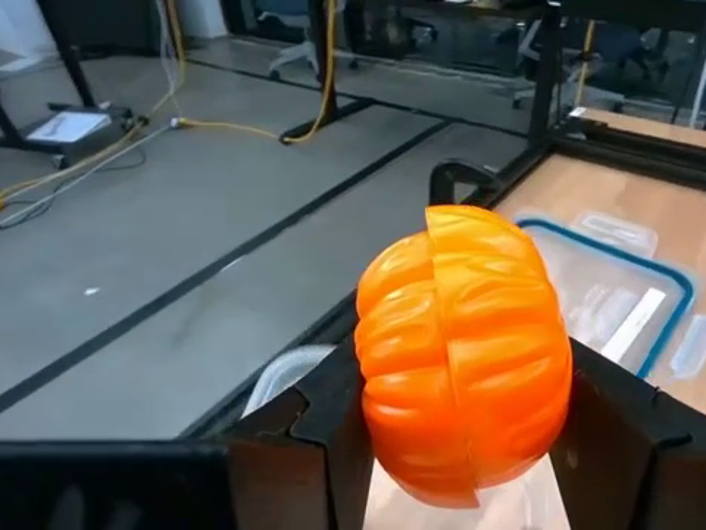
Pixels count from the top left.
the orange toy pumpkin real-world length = 51 mm
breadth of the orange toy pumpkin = 35 mm
